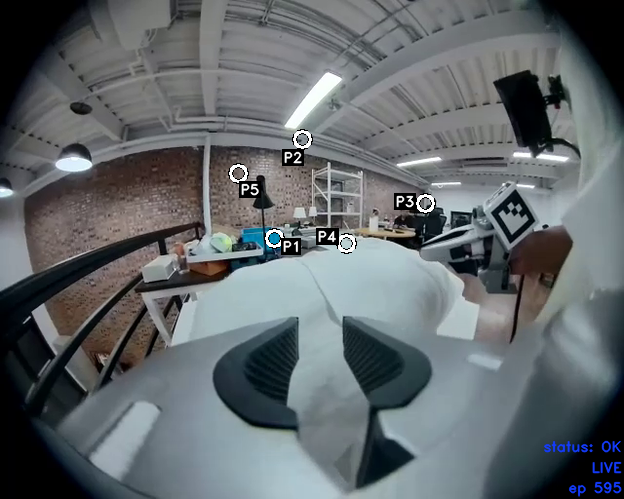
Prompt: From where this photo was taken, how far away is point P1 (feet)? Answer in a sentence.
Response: The range from the camera to point P1 is 3.7 ft.

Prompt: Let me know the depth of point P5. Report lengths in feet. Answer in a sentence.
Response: Looking through the camera, point P5 is about 7.9 ft away.

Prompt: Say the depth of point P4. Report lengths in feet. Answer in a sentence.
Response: Point P4 has a depth from the camera of 4.2 ft.

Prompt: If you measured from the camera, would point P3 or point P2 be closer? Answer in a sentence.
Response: Of point P3 and point P2, the lower depth value goes to point P2.

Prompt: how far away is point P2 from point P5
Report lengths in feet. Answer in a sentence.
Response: The Euclidean distance from point P5 to point P2 measures 5.2 ft.

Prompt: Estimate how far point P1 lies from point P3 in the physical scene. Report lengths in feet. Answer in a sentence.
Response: A string stretched from point P3 to point P1 would measure 23.6 ft.

